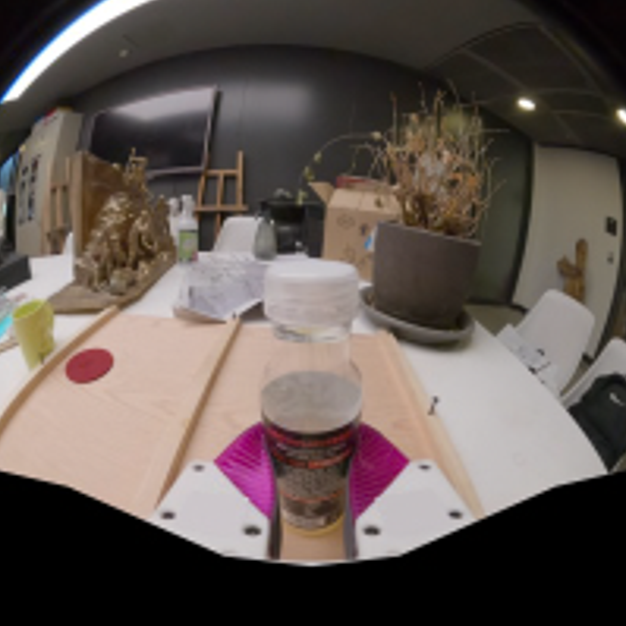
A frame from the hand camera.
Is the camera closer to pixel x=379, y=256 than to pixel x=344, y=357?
no
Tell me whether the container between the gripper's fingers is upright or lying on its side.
It is upright.
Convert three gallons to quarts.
Three gallons is 12 quarts.
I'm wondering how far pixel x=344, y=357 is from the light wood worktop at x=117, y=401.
30.5 cm
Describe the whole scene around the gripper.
A gripper with magenta fingers is at a white table partly covered by light wooden boards, with a clear, white-capped container between its fingers. Around it are a potted dry plant, a cardboard box, a bronze-coloured sculpture, a yellow-green cup and a red disc. Behind the table are white chairs, a dark wall with a large screen, and a wooden easel.
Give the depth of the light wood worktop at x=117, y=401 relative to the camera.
25.7 cm
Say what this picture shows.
It shows a gripper around a white-capped container on a table with wooden boards, a plant pot and a sculpture, in a room with a dark wall.
